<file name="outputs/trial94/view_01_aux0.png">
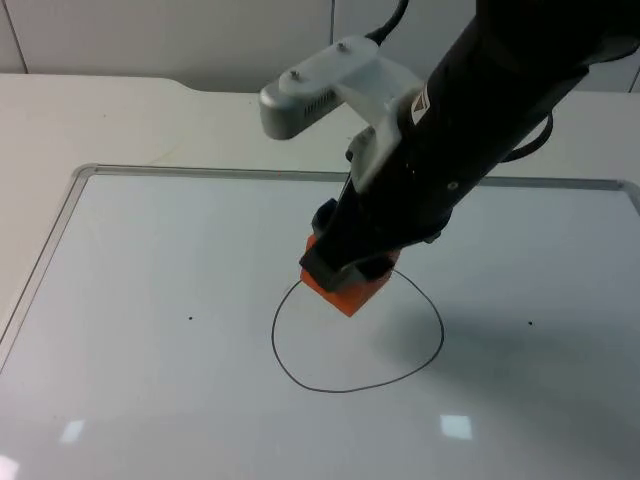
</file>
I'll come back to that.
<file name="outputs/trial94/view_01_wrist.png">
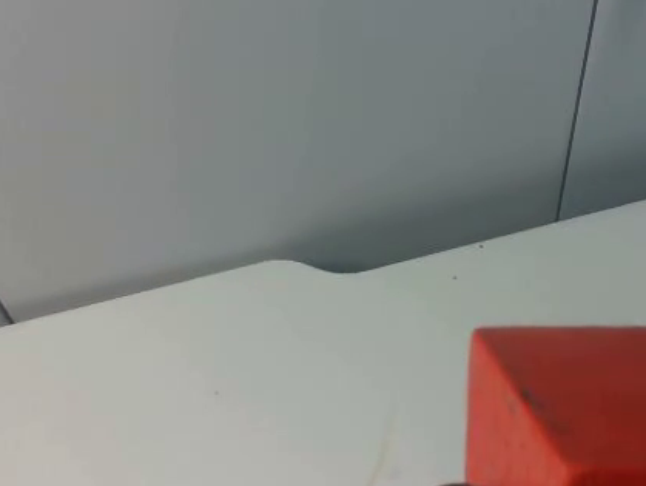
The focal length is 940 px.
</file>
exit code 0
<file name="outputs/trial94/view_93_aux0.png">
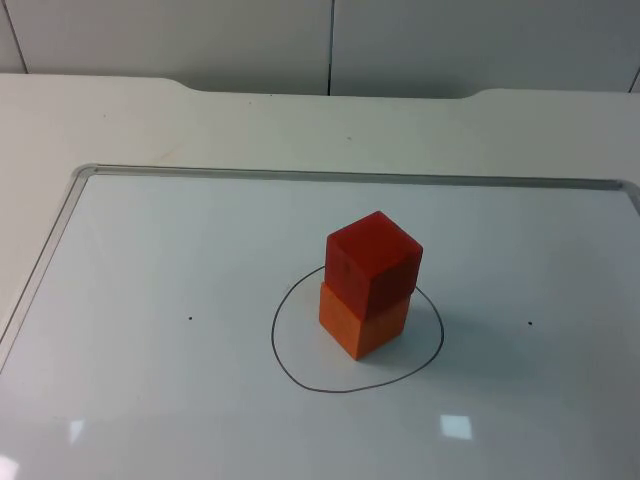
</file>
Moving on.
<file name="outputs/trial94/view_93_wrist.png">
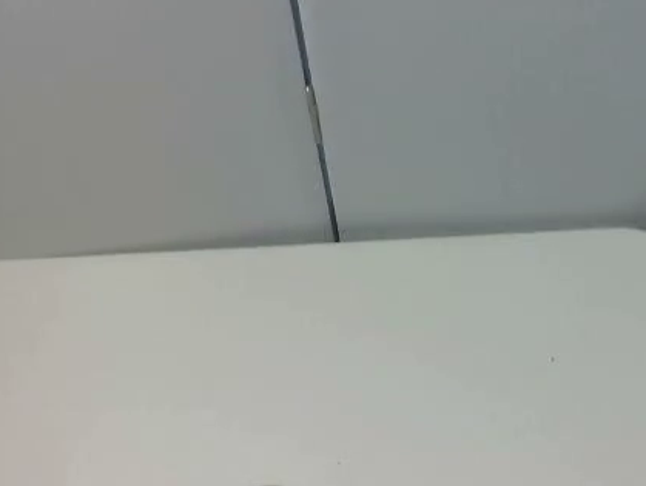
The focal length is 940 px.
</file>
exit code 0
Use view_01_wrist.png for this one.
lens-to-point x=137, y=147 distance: 58.6 cm
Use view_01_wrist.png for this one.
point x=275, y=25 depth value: 53.7 cm
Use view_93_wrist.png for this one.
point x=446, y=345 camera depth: 58.5 cm
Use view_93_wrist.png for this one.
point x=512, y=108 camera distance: 55.1 cm
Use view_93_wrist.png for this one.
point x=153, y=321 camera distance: 62.6 cm
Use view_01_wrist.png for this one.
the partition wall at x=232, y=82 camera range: 56.2 cm
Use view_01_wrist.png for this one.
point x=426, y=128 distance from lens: 62.6 cm
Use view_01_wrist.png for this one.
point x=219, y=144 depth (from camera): 59.8 cm
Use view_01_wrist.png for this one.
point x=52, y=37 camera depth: 51.2 cm
